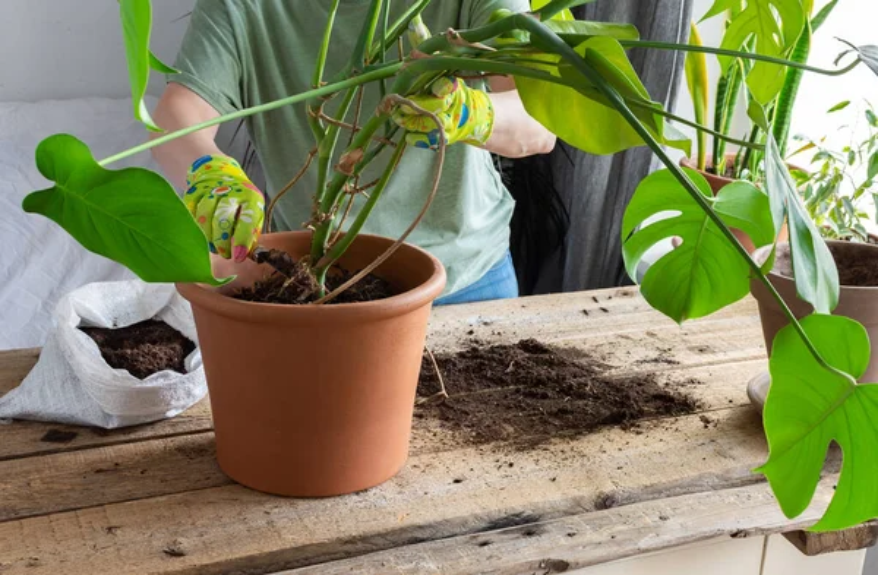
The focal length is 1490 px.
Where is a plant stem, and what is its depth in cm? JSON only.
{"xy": [676, 176], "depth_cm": 133.8}
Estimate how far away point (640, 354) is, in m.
2.02
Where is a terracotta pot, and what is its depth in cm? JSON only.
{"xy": [315, 375], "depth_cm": 154.1}
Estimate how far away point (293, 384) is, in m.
1.54
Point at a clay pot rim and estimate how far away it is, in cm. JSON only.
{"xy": [322, 310], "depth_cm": 150.9}
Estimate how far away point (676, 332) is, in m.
2.12
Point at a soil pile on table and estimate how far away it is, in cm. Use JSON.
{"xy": [540, 392], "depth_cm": 187.8}
